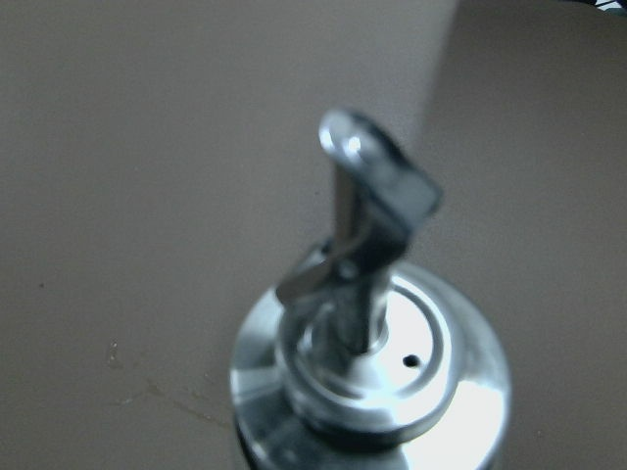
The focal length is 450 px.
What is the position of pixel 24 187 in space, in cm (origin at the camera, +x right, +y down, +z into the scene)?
(-18.8, -3.0, 29.2)

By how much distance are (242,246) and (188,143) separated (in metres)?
0.09

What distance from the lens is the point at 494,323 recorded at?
25.7cm

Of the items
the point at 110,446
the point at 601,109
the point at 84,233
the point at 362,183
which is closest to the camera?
the point at 362,183

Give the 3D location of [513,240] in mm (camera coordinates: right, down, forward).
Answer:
(124, 4, 281)

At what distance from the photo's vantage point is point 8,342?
250 mm

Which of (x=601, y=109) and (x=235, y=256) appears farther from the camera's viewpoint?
(x=601, y=109)

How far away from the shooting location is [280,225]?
11.17 inches

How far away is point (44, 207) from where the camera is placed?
0.29 meters

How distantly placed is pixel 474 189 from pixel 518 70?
0.379 feet

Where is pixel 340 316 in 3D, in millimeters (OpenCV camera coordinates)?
(9, 30, 162)

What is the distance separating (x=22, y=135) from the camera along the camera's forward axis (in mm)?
310

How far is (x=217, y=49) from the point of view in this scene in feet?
1.14

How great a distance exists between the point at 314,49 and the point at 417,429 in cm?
28.1

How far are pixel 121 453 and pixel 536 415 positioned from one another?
8.44 inches

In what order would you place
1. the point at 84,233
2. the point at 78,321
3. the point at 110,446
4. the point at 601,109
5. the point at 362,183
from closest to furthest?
1. the point at 362,183
2. the point at 110,446
3. the point at 78,321
4. the point at 84,233
5. the point at 601,109

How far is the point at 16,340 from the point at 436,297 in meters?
0.23

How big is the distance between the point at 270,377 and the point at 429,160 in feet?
0.61

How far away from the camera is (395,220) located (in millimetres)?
116

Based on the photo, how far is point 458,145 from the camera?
12.29 inches

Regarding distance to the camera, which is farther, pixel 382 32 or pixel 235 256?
pixel 382 32

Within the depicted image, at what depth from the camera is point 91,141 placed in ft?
1.01

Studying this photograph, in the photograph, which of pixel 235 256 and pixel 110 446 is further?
pixel 235 256
